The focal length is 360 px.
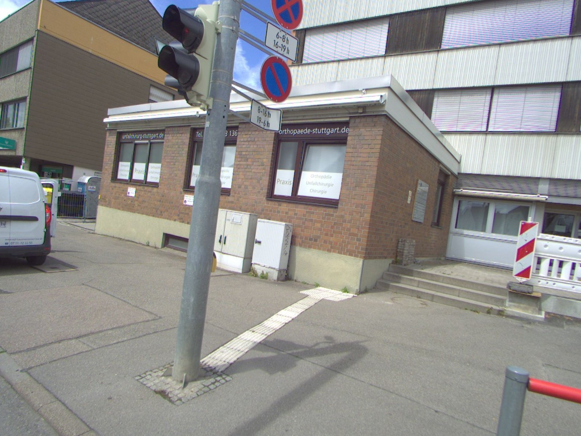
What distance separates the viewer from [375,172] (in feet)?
23.7

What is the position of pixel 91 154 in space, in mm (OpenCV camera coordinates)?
(-11823, -3638, 21085)

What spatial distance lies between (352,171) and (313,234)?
1555mm

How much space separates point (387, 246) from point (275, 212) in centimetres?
271

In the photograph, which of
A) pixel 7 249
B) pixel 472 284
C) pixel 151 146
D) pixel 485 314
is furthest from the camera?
pixel 151 146

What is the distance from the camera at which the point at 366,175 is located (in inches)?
289

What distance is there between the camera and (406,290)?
7539 mm

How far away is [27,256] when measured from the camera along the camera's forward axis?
20.1 feet

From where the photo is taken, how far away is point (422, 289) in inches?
299

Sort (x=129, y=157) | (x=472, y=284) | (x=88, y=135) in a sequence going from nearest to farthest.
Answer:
1. (x=472, y=284)
2. (x=129, y=157)
3. (x=88, y=135)

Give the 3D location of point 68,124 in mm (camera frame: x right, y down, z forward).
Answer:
(-12464, -5068, 19924)

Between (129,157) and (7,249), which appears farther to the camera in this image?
(129,157)

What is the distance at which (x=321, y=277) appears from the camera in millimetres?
7729

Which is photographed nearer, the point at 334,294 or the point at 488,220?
the point at 334,294

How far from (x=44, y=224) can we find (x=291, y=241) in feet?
15.9

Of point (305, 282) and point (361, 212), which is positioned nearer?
point (361, 212)

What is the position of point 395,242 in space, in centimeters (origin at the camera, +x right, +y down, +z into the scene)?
(250, 57, 857)

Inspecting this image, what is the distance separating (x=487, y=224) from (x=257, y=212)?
8.43m

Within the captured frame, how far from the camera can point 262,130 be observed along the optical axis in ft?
11.6

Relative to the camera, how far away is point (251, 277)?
26.8 ft

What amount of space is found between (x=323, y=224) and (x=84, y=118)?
61.7 feet

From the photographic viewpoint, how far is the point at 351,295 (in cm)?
724

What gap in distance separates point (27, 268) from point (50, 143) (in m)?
15.7
